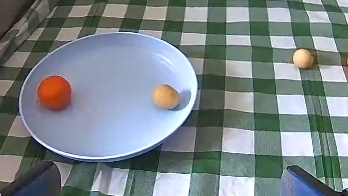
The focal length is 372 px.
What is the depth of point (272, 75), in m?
0.446
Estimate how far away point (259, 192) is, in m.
0.327
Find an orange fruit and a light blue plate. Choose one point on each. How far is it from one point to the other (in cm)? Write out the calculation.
Orange fruit: at (54, 91), depth ≈ 39.5 cm
Light blue plate: at (100, 135), depth ≈ 37.8 cm
Difference across the image ≈ 7.1 cm
Depth difference = 39.5 - 37.8 = 1.7 cm
Straight-line distance = sqrt(difference across the image^2 + depth difference^2) = sqrt(7.1^2 + 1.7^2) = 7.3 cm
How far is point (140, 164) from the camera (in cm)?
35.8
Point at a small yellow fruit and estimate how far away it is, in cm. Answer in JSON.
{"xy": [165, 95], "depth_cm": 38.9}
